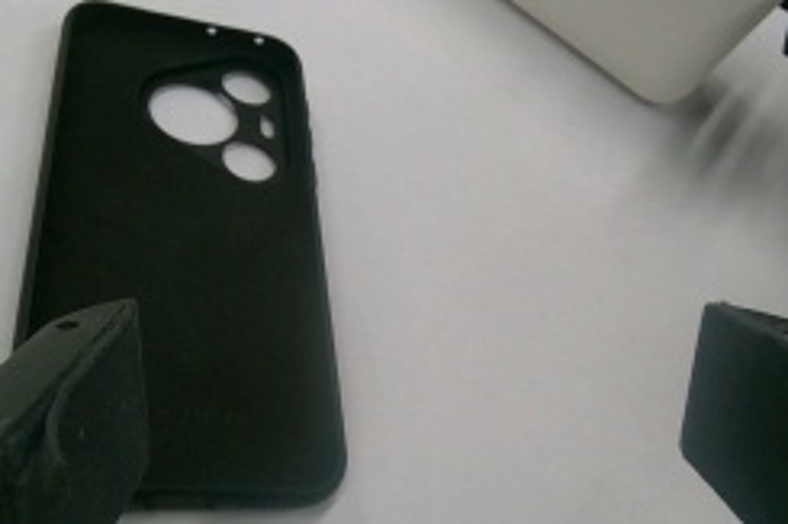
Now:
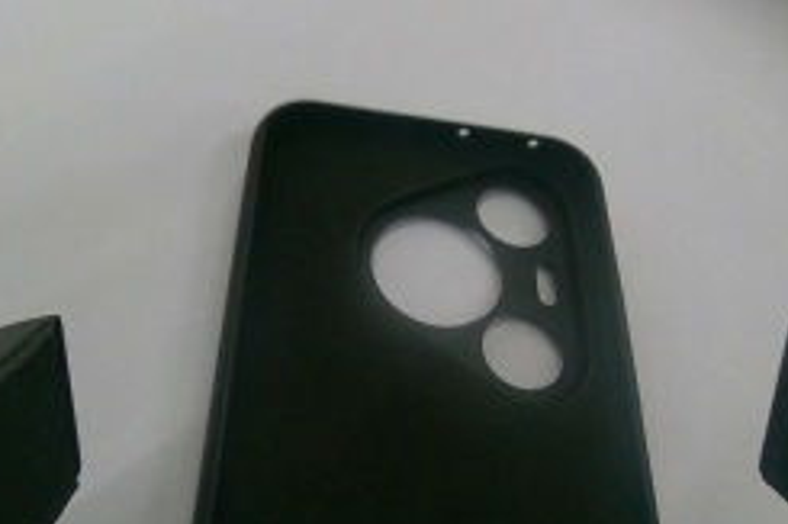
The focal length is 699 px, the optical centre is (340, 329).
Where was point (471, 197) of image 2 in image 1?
[217, 74]
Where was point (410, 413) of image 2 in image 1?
[174, 187]
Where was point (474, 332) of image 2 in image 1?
[219, 149]
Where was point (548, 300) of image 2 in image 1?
[268, 135]
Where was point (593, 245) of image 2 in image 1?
[298, 105]
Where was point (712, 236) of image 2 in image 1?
[380, 109]
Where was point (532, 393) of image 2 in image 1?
[255, 183]
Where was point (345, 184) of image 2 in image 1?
[130, 58]
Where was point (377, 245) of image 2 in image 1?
[153, 98]
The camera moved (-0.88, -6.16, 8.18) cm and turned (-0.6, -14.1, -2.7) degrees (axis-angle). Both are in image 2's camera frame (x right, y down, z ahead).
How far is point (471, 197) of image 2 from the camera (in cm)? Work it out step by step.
In image 1: (217, 74)
Lens distortion: small
With the camera's turn undone = (217, 74) rotated by (0.6, 14.1, 2.7) degrees = (402, 67)
Parallax in y = 67 - 197 = -130 px
Pixels from centre = 67 - 329 = -262 px
Depth = (focal length · move down - pixels from centre · move ahead) / parallax = (699 · (-6.16) - (-262) · 8.18) / (-130) = (-4305.84 - (-2143.16)) / (-130) = -2162.68 / (-130) = 16.6 cm
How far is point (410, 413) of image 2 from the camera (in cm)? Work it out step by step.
In image 1: (174, 187)
Lens distortion: small
With the camera's turn undone = (174, 187) rotated by (0.6, 14.1, 2.7) degrees = (356, 180)
Parallax in y = 180 - 413 = -233 px
Pixels from centre = 180 - 329 = -149 px
Depth = (focal length · move down - pixels from centre · move ahead) / parallax = (699 · (-6.16) - (-149) · 8.18) / (-233) = (-4305.84 - (-1218.82)) / (-233) = -3087.02 / (-233) = 13.2 cm
